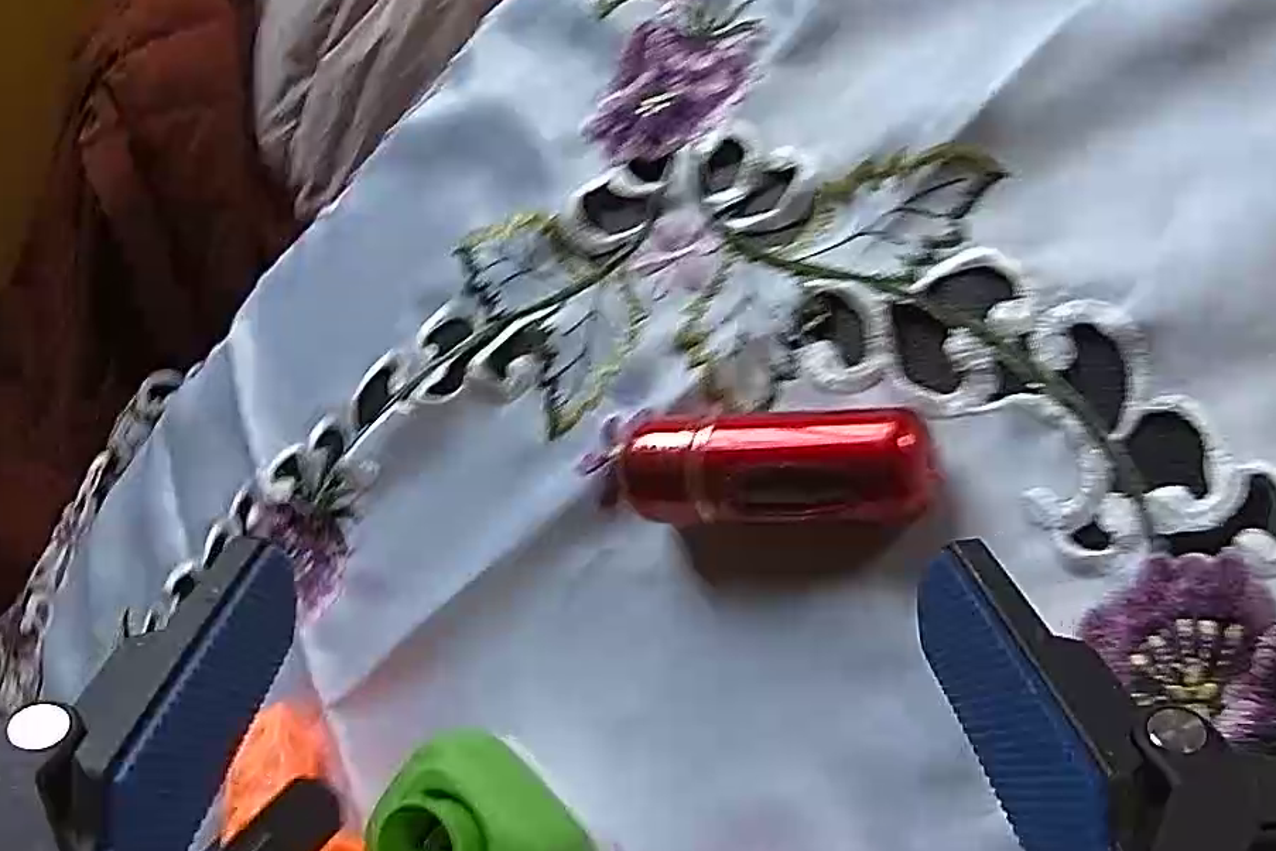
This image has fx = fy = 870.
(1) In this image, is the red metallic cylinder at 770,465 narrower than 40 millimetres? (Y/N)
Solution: Y
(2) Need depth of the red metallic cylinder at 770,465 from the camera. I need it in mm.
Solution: around 176 millimetres
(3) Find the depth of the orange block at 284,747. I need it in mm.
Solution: around 230 millimetres
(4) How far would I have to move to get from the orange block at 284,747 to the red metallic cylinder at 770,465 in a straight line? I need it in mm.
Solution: around 176 millimetres
